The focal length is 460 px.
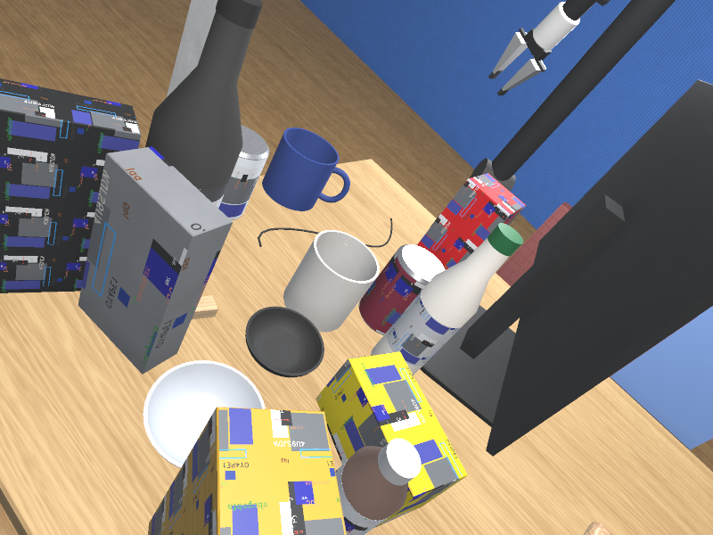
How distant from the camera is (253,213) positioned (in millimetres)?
661

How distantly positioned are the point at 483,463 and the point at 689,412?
2.004 m

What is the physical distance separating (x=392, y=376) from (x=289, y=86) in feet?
8.602

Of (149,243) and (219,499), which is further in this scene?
(149,243)

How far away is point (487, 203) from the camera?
1.874 feet

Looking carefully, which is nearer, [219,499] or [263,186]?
[219,499]

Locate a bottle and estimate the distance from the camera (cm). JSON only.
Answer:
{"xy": [375, 483], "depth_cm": 33.7}

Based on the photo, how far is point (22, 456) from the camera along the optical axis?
1.089ft

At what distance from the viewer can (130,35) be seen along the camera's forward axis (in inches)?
87.76

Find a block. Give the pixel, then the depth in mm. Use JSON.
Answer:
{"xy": [206, 308], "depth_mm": 486}

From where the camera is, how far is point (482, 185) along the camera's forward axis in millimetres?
586

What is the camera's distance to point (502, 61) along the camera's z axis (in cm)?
106.1

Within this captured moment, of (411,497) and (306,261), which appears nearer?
(411,497)

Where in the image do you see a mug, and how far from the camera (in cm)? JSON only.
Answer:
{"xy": [300, 173], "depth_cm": 67.2}

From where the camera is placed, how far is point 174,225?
32.1 centimetres

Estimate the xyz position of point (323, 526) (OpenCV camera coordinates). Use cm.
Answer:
(-1.6, 12.6, 22.3)

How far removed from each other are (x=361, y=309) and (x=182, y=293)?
11.45 inches

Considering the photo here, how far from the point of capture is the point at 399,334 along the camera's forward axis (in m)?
0.529

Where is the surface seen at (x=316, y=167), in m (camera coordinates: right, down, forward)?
(-0.058, -0.147, 0.668)

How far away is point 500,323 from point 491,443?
233mm
